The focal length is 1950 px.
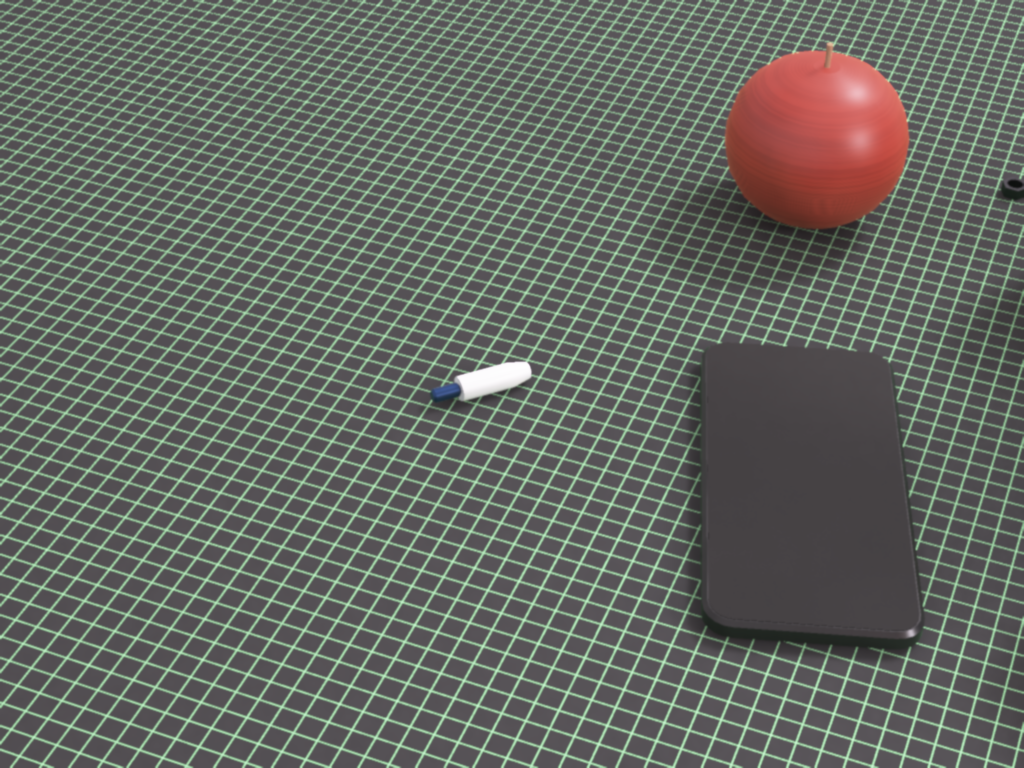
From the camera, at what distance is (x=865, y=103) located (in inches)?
30.61

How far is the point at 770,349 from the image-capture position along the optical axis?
742mm

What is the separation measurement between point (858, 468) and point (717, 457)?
0.163 ft

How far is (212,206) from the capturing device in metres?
0.821

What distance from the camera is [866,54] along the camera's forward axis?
0.936 meters

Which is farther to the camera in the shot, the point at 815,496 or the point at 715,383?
the point at 715,383

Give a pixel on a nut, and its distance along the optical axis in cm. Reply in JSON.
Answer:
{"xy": [1013, 188], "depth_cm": 83.9}

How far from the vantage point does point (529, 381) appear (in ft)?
2.416

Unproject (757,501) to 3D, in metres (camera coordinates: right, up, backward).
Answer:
(0.085, -0.041, -0.675)

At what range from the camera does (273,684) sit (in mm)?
615

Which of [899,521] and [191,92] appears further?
[191,92]

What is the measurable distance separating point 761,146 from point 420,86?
0.623 feet

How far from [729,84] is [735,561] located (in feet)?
1.074

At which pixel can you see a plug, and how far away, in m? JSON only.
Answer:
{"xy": [483, 382], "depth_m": 0.723}

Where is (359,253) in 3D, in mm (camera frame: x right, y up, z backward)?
(-62, 53, -798)

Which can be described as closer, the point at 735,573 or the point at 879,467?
the point at 735,573

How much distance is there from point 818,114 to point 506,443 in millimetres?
190

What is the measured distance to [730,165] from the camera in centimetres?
80.8

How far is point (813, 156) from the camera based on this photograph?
774 mm
